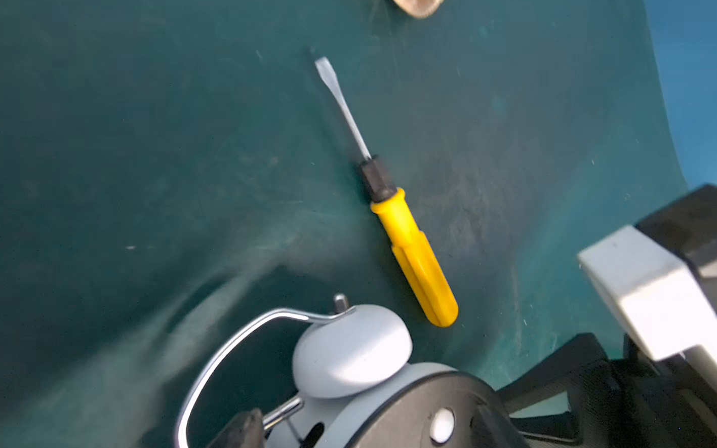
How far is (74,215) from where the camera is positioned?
0.11m

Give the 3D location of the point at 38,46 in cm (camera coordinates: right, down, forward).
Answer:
(-9.7, -5.1, 10.6)

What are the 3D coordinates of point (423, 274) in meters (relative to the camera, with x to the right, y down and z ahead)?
(0.034, 0.025, 0.176)

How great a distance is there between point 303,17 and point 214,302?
12.0 cm

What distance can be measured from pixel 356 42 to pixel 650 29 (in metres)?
0.43

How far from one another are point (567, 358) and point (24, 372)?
22.5cm

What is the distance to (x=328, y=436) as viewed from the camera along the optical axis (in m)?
0.10

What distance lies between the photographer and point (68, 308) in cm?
11.2

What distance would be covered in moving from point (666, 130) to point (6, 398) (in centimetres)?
61.0

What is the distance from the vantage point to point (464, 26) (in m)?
0.21

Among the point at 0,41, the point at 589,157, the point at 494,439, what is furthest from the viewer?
the point at 589,157

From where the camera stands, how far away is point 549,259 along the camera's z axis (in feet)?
0.89

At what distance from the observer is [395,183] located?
0.599 feet

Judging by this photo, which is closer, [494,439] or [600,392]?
[494,439]

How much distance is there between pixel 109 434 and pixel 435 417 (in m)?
0.11

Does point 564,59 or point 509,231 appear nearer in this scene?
point 509,231

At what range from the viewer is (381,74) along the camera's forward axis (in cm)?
17.5

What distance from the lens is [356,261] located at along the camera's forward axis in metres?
0.17

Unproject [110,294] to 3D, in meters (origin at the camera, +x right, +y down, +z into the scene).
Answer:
(-0.083, 0.022, 0.118)

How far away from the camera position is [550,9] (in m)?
0.26

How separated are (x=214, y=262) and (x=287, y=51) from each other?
0.291 ft

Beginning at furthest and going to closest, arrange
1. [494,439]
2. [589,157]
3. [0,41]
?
[589,157]
[0,41]
[494,439]

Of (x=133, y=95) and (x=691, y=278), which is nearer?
(x=691, y=278)
